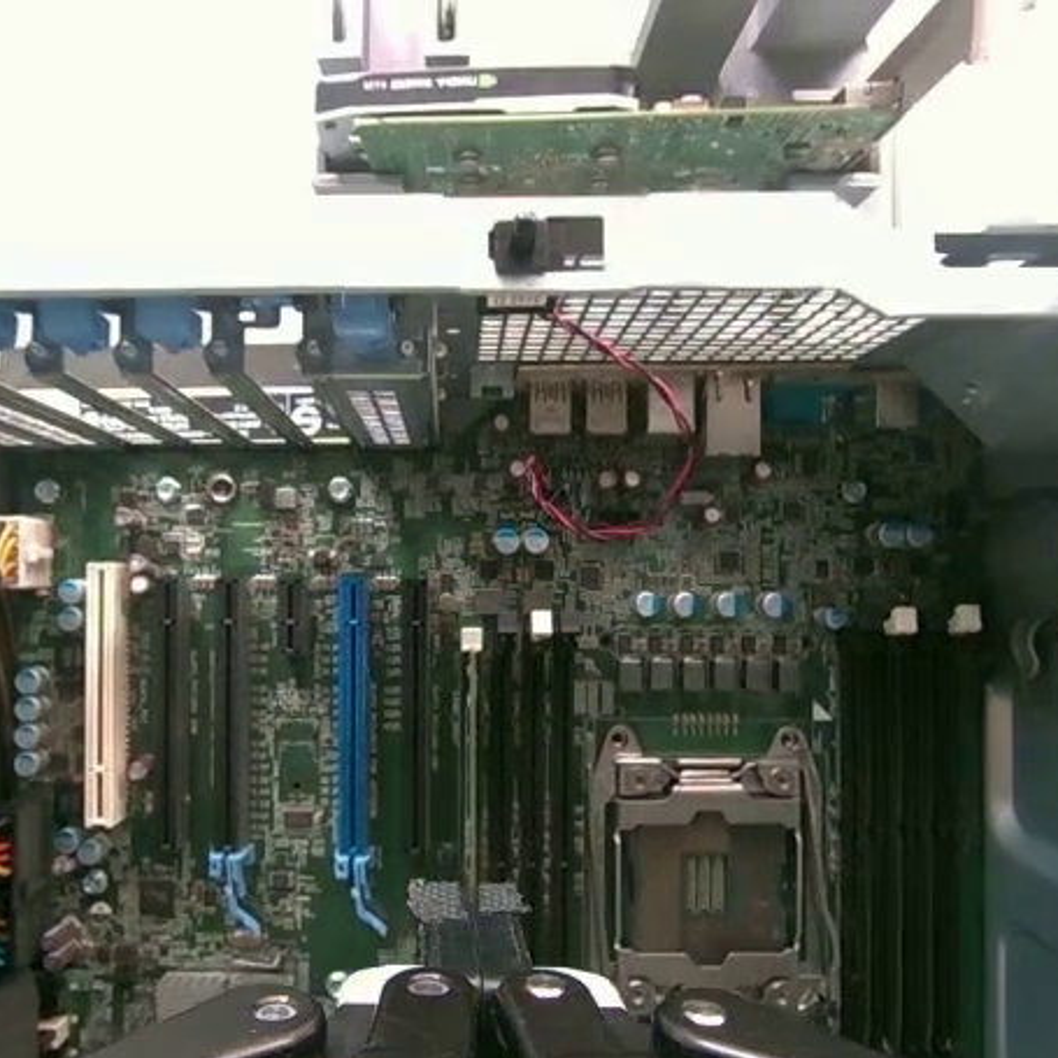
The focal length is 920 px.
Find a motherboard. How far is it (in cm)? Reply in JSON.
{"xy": [347, 703], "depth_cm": 30.0}
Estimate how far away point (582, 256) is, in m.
0.159
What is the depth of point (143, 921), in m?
0.310
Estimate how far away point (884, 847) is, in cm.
29.9
